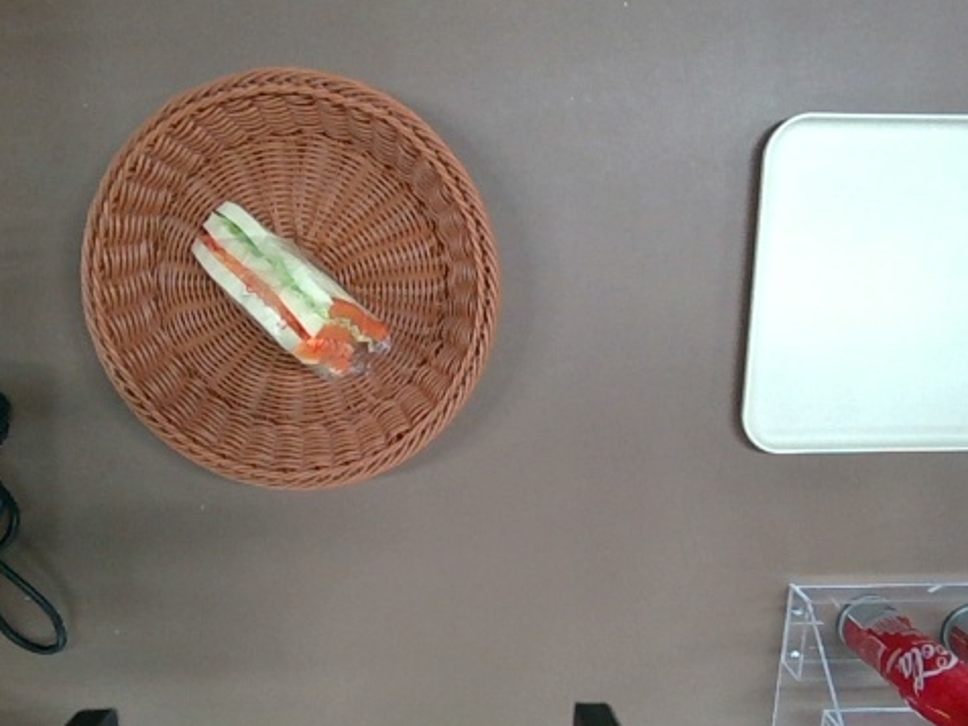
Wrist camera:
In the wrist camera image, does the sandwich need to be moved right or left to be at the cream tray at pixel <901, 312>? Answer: right
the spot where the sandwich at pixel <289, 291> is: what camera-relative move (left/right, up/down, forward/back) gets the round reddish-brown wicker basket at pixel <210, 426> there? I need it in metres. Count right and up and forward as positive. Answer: [0.080, 0.088, -0.096]
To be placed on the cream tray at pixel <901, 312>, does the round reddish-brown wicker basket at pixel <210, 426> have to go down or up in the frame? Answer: up
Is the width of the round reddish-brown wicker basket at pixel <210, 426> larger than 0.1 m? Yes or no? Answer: Yes
